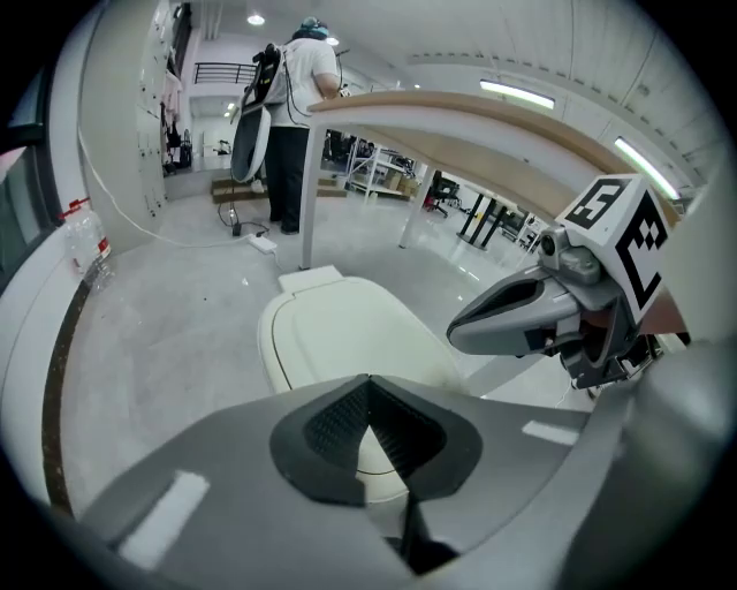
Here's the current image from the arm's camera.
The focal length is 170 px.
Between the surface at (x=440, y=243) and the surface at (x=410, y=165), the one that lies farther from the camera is the surface at (x=410, y=165).
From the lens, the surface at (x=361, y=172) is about 3.11 m away.
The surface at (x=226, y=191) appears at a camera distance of 1.43 m.
